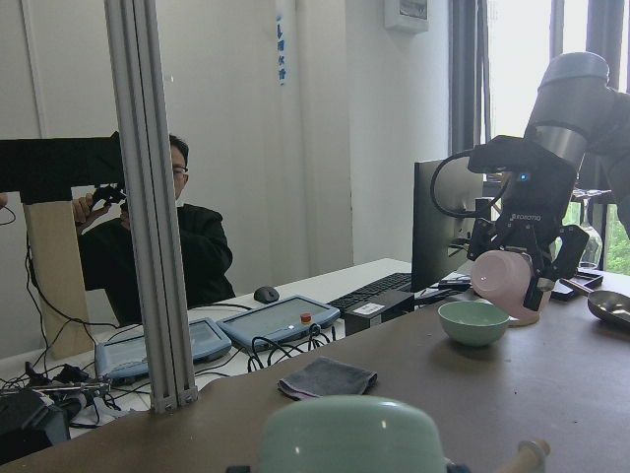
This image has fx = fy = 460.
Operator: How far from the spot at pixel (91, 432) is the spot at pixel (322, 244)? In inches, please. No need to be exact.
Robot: Somewhere around 86 inches.
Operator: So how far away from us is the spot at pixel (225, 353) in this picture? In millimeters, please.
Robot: That's 1114 millimeters.
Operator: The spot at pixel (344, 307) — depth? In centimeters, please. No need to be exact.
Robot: Approximately 134 centimeters.
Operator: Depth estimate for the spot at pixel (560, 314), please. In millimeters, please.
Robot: Maybe 1011 millimeters.
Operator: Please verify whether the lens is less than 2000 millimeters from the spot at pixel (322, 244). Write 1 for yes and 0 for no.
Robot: 0
